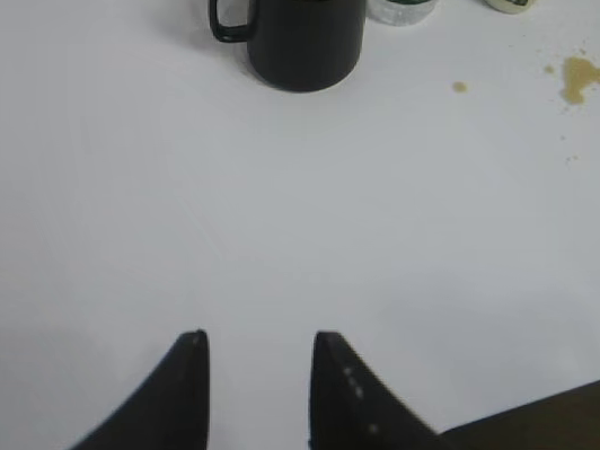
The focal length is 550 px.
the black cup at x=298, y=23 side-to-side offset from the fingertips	right: 0.03 m
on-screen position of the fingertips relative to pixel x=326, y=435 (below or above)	above
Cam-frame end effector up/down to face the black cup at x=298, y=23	up
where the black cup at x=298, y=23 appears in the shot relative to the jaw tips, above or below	above
